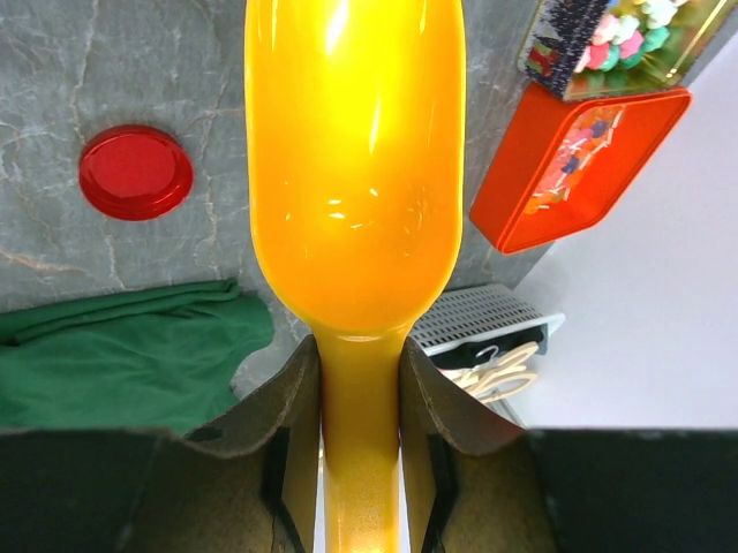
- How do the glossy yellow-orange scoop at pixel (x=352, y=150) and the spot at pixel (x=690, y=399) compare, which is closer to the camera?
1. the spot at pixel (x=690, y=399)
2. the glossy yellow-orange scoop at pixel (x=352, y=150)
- 2
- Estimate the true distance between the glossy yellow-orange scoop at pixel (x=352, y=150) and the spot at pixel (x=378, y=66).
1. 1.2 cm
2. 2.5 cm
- 2
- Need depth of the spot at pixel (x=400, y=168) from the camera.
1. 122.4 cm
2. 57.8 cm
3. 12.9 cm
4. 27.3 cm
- 3
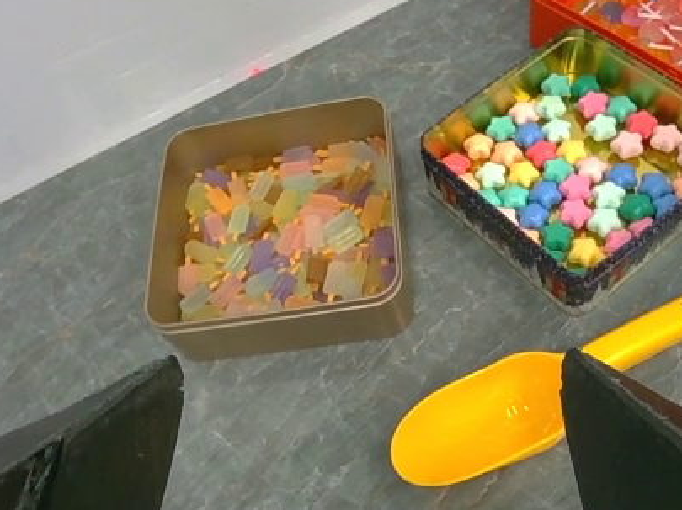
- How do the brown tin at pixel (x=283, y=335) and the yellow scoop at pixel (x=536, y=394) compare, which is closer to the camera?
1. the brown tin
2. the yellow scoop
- 2
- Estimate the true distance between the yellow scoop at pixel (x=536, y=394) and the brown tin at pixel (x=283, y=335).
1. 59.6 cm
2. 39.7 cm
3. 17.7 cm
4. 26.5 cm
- 3
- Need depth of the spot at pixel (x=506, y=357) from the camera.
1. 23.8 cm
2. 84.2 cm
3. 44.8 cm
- 3
